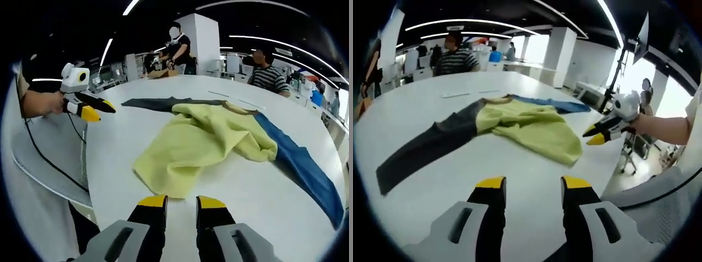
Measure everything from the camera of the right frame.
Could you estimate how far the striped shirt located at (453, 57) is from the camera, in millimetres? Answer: 738 millimetres
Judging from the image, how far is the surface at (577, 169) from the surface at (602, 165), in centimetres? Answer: 8.9 centimetres
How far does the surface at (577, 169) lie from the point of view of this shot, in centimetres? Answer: 23.2 centimetres
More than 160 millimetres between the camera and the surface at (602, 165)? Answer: yes
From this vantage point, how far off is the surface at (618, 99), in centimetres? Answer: 23.7 centimetres
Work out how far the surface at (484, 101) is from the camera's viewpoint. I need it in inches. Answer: 15.0 inches
